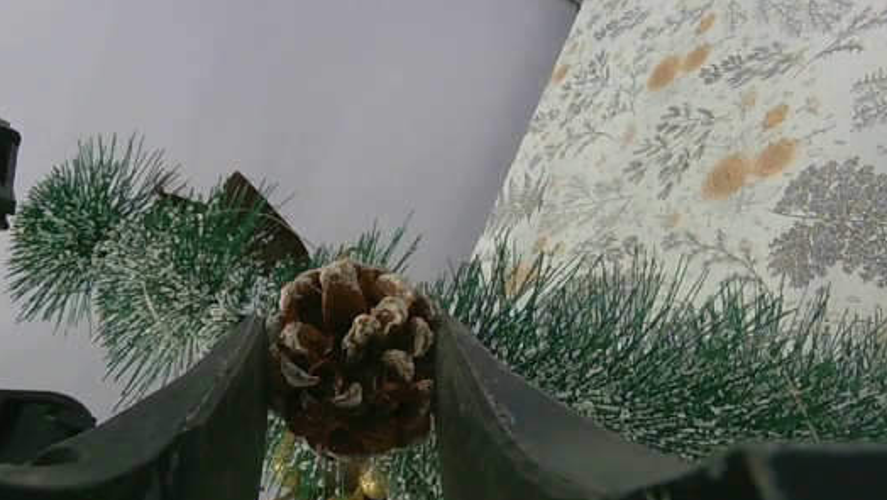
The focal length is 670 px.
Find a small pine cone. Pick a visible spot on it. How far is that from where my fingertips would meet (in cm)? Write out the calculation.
Where the fingertips would meet: at (347, 334), depth ≈ 14.9 cm
Small pine cone: at (354, 334), depth ≈ 13.0 cm
Ahead = object depth - fingertip depth = 13.0 - 14.9 = -1.9 cm
Right of the fingertips ≈ 0.2 cm
Down from the fingertips ≈ -0.2 cm
Straight-line distance = √(ahead² + right² + down²) = √((-1.9)² + 0.2² + (-0.2)²) = 1.9 cm
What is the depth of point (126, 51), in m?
0.836
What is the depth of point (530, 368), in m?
0.207
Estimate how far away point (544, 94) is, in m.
0.885
